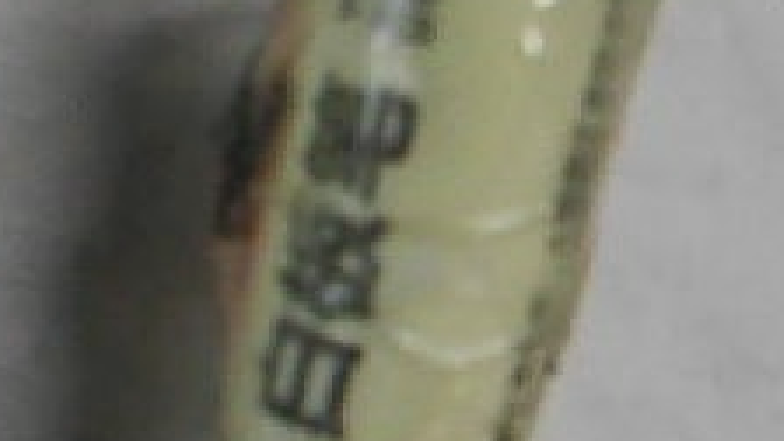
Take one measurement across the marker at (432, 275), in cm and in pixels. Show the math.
Actual size ≈ 1.7 cm
Opposite edges: (255, 225), (571, 314)
Size in pixels = √((571 − 255)² + (314 − 225)²) = 328 px
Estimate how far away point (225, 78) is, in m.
0.118
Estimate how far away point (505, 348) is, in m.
0.085
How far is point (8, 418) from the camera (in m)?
0.115
